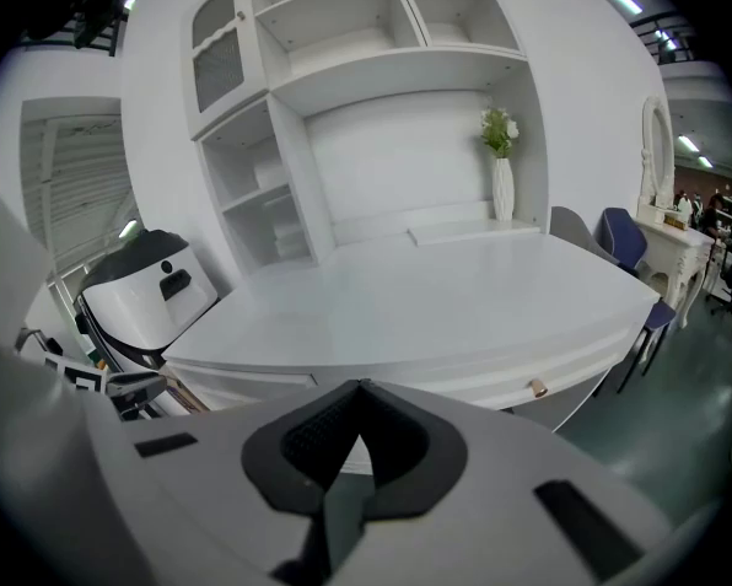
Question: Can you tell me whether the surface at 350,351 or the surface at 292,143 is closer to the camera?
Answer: surface at 350,351

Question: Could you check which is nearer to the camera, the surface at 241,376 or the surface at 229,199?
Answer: surface at 241,376

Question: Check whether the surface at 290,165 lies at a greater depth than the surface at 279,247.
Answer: Nope

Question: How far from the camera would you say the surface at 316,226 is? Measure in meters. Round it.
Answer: 0.53

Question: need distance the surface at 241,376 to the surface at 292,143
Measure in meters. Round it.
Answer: 0.57

